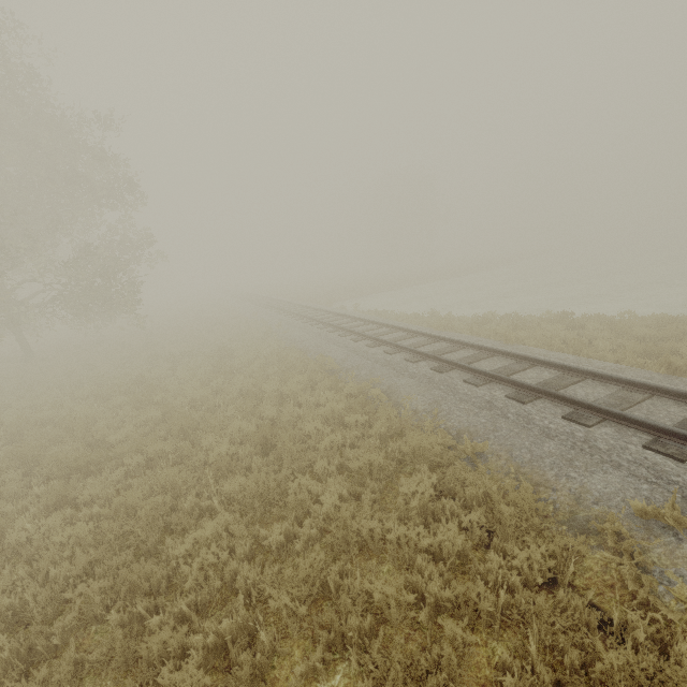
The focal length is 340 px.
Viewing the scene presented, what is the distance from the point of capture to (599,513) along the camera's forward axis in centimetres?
443

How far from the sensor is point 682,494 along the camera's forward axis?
4.40 m

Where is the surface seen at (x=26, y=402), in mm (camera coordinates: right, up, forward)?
(-10670, -1968, 11555)

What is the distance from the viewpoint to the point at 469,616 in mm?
3742

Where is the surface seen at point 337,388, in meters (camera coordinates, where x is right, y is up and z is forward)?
(-0.17, -1.29, 9.95)

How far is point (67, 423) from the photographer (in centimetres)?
922

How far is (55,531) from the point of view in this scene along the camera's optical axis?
5.39 meters

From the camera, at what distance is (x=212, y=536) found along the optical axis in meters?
5.05

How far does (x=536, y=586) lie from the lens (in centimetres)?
388

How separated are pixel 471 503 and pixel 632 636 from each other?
7.13 ft

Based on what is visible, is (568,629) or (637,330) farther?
(637,330)

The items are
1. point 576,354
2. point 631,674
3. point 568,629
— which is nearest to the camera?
point 631,674

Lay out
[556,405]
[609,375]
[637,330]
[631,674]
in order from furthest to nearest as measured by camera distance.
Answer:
1. [637,330]
2. [609,375]
3. [556,405]
4. [631,674]

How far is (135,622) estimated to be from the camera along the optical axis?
4156 mm

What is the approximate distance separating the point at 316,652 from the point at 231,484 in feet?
9.21

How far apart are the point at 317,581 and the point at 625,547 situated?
137 inches

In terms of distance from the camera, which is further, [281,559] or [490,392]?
[490,392]

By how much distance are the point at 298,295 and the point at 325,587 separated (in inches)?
1297

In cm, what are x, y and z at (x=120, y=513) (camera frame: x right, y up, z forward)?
(-369, -282, 570)

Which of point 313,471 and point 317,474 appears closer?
point 313,471

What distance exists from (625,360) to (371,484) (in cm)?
768

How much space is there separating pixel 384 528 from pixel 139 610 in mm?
3152
